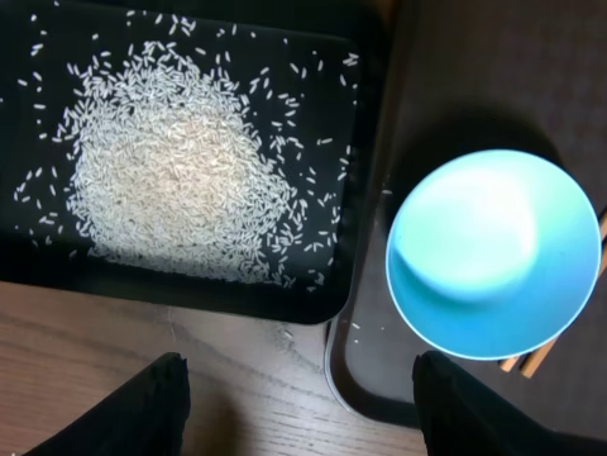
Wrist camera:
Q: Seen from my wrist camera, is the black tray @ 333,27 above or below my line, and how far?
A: Estimate: 73 mm up.
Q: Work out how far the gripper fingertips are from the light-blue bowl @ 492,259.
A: 222 mm away.
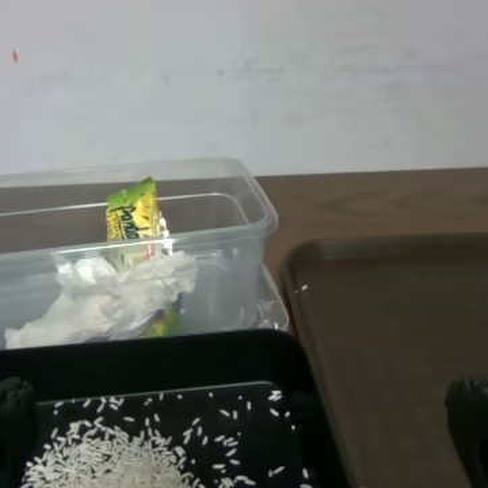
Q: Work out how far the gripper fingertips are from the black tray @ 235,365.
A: 209 mm away.
